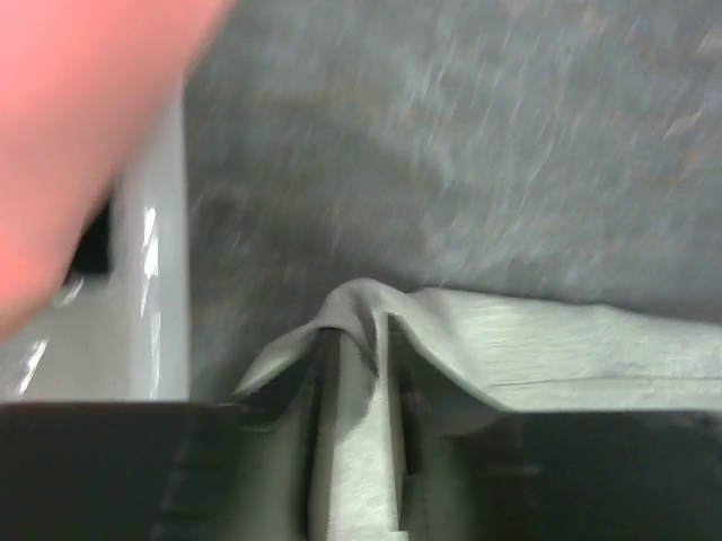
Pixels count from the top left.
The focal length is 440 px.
nearer of pixel (271, 457) and pixel (473, 94) - pixel (271, 457)
pixel (485, 320) rearward offset from pixel (316, 63) - 4.5 cm
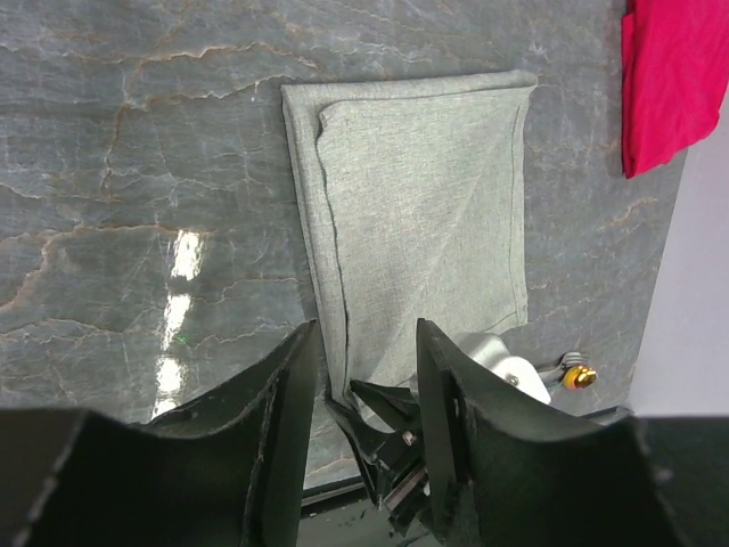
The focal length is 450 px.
nearer of pixel (533, 48) and pixel (635, 376) - pixel (533, 48)
pixel (280, 21) rearward offset from pixel (586, 517) - 21.8 cm
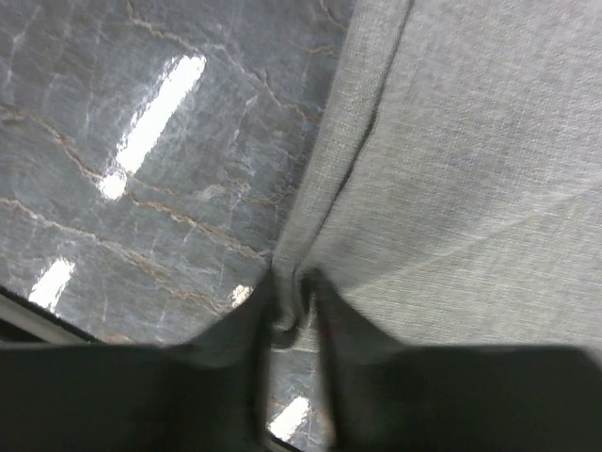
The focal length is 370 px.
nearer of pixel (261, 324) and pixel (224, 47) - pixel (261, 324)
pixel (86, 338) rearward offset from pixel (355, 350) - 8.9 cm
